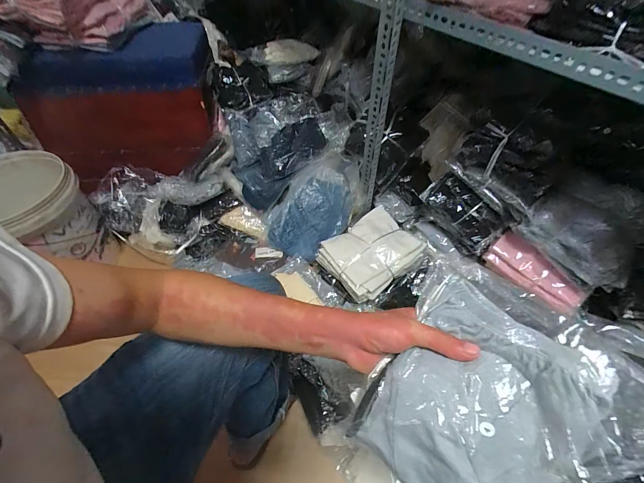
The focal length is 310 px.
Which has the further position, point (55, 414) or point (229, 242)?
point (229, 242)

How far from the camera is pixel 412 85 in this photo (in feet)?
3.171

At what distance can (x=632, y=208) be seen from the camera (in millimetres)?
662

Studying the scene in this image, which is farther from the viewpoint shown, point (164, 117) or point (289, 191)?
point (164, 117)

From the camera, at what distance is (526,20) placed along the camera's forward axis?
509mm

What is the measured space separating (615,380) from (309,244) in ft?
2.831

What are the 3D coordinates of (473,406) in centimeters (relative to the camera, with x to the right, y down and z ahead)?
(13.7, 14.9, 27.7)

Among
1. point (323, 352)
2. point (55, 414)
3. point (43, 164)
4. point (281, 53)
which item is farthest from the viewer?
point (281, 53)

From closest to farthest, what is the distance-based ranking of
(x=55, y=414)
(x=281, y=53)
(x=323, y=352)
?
(x=55, y=414) < (x=323, y=352) < (x=281, y=53)

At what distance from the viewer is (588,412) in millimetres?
233

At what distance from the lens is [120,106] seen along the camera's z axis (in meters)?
1.094

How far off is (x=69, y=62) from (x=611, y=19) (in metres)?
1.351

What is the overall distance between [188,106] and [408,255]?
95.7 centimetres

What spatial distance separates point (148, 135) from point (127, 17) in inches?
14.46

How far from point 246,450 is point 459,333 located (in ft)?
1.902

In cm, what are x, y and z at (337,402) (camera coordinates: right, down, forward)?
(3.3, 34.4, 65.6)

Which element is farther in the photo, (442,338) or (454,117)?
(454,117)

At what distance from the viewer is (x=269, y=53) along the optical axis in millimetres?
1167

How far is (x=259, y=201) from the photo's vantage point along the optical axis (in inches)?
41.21

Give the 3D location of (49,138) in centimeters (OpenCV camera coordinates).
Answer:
(-98.2, -37.1, 110.8)

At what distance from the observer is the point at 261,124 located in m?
1.102

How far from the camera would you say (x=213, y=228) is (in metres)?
1.079

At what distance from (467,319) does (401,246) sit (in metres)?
0.644
